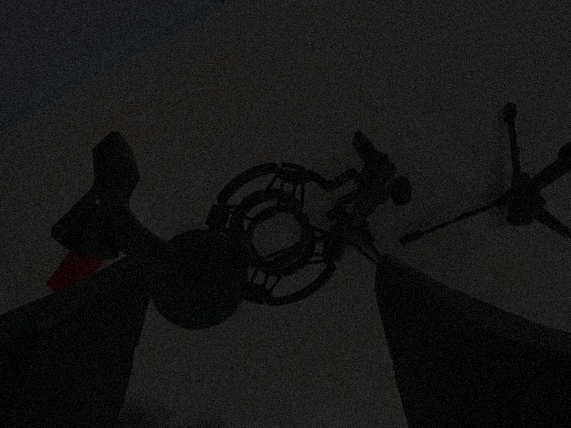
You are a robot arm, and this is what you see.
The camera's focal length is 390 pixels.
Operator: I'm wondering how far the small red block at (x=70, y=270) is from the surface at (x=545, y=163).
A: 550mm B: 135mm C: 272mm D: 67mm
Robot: A
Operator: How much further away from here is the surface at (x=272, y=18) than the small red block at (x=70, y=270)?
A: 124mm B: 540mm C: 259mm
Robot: A
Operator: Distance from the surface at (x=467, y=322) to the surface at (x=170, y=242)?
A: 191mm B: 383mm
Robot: B
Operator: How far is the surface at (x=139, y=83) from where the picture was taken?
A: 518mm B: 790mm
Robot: A
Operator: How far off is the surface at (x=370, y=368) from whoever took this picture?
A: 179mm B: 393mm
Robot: B
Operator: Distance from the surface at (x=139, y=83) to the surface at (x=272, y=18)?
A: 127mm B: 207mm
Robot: B
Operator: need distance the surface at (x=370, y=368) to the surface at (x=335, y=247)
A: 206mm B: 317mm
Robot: A
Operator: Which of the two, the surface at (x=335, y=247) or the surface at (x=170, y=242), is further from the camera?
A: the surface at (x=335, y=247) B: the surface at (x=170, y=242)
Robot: B
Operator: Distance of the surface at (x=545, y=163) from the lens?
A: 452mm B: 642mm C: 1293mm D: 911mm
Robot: A
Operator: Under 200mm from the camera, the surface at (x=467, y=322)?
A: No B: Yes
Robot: B
